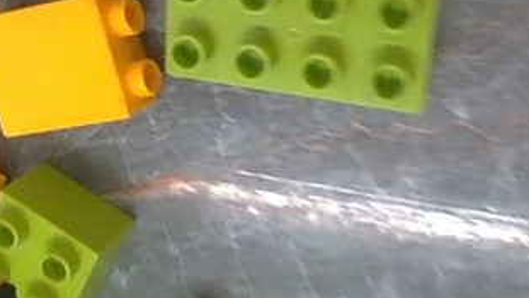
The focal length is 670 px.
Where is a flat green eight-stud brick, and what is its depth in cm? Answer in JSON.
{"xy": [305, 28], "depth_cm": 15.2}
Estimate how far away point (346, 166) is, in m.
0.170
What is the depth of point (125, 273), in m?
0.194
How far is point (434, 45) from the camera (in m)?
0.157
